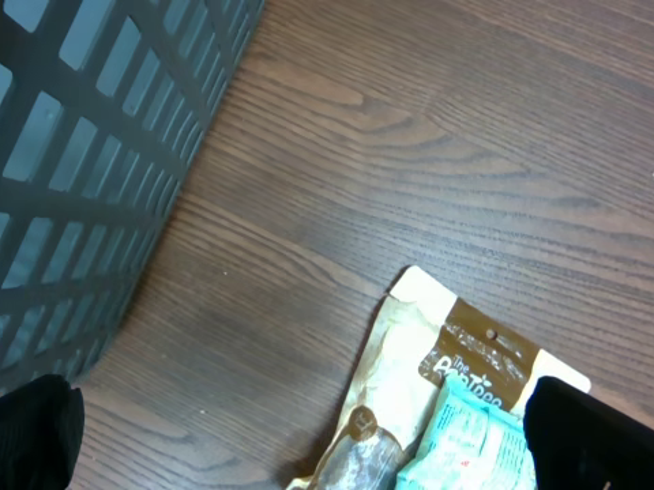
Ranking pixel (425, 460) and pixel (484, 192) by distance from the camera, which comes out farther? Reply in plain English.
It would be pixel (484, 192).

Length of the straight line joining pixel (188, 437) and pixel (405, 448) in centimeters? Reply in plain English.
They're about 15.8 centimeters apart.

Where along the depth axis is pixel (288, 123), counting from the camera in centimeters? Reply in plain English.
It's roughly 33.3 centimeters from the lens.

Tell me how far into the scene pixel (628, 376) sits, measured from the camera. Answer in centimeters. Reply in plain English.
Maybe 33.3 centimeters.

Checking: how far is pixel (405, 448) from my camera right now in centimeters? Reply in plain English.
The camera is 29.9 centimeters from pixel (405, 448).

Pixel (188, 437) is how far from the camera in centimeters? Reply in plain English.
Its depth is about 32.3 centimeters.

